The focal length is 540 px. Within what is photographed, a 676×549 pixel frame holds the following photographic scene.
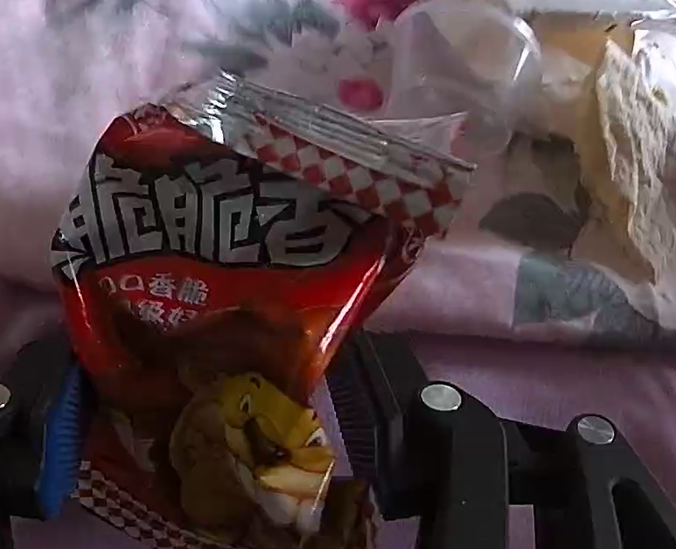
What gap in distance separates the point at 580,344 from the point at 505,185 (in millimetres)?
63

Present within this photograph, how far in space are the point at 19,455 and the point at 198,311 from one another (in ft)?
0.121

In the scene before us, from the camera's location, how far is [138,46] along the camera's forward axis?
173 millimetres

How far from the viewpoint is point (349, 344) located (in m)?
0.100

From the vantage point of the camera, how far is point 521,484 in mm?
79

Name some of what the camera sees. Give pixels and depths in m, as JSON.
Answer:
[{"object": "red snack bag", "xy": [214, 324], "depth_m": 0.086}]

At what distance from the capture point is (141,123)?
0.085m

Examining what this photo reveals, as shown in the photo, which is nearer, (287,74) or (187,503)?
(187,503)

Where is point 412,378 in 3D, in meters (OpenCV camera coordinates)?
(0.014, 0.019, 0.094)

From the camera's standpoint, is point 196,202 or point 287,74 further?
point 287,74

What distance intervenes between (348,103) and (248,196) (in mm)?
111

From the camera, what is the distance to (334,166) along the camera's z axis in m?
0.087

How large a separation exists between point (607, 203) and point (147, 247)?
0.526 feet

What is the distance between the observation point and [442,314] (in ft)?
0.480

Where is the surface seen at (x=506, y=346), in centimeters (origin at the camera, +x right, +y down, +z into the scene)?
(5.0, 2.3, 15.4)

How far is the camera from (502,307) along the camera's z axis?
15.2 cm

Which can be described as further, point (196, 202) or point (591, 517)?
point (196, 202)

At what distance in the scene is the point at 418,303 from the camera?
0.479 ft
